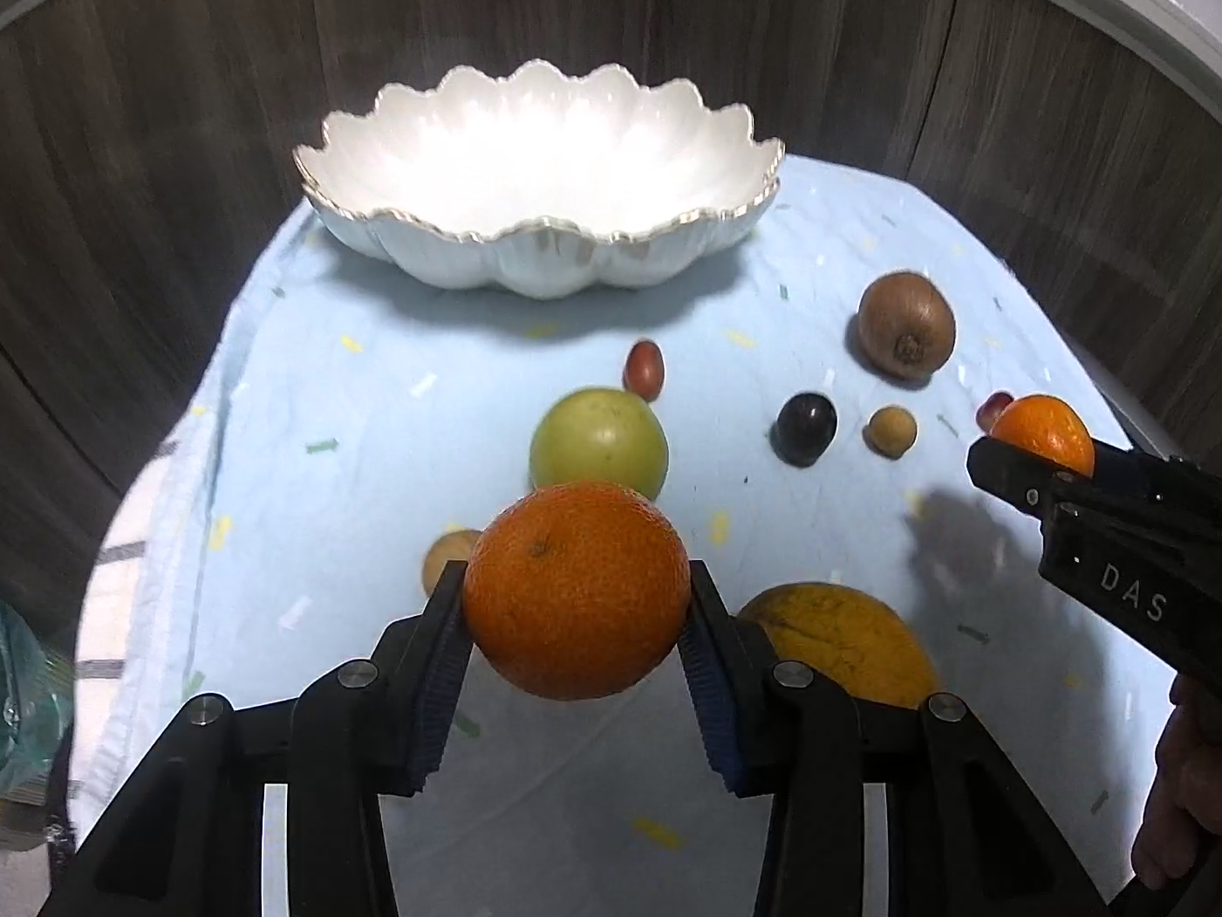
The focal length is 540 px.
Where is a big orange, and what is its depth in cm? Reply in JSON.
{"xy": [576, 591], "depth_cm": 8.8}
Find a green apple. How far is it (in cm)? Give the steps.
Location: (598, 441)
Edge pixels: (532, 435), (668, 447)
Size in pixels = sqrt((668 - 532)^2 + (447 - 435)^2) = 137 px
True size: about 4.5 cm
Distance = focal length * true size / size in pixels = 540 * 4.5 / 137 = 17.7 cm
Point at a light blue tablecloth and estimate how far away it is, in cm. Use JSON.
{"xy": [372, 455], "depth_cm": 20.3}
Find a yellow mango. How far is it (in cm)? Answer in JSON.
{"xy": [843, 643], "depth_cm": 13.1}
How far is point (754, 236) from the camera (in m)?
0.318
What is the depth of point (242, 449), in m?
0.199
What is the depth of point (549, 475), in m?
0.171
